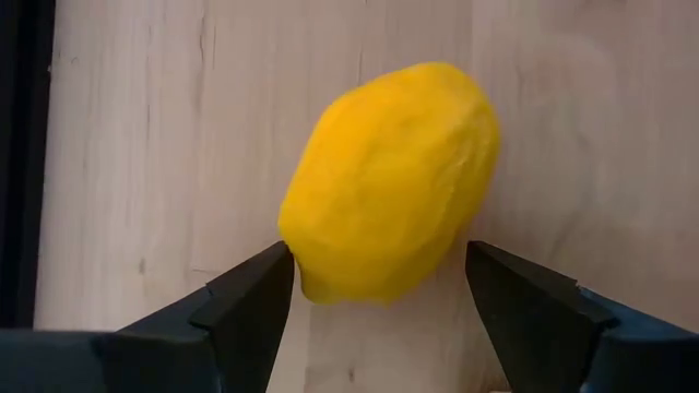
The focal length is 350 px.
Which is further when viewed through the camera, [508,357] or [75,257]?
[75,257]

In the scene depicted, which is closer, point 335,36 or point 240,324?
point 240,324

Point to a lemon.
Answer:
(388,185)

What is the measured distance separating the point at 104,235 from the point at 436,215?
0.122 metres

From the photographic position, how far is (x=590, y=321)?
0.060 meters

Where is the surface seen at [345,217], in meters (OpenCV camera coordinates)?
(-0.002, 0.004, 0.087)

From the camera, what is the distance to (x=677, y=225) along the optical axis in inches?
4.15

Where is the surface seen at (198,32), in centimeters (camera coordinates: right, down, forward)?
(-5.5, -6.0, 12.5)

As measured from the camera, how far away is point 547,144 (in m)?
0.110

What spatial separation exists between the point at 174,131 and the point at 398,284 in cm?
9.5

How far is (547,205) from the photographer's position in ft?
0.361

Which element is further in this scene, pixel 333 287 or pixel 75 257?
pixel 75 257

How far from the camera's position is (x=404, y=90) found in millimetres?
87

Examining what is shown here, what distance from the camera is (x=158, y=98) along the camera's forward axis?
12.8 centimetres

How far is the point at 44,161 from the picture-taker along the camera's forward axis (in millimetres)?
134

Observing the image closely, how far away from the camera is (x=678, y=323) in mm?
106

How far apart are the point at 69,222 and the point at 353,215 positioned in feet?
0.385

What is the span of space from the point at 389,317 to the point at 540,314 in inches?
2.08
